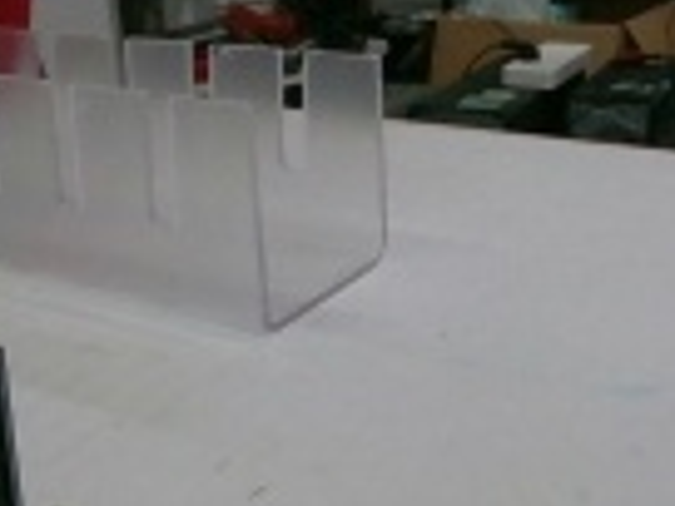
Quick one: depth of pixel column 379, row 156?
Estimated at 13.6 inches.
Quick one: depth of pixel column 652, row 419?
Estimated at 10.0 inches.
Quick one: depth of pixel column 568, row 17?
Estimated at 110.0 inches.
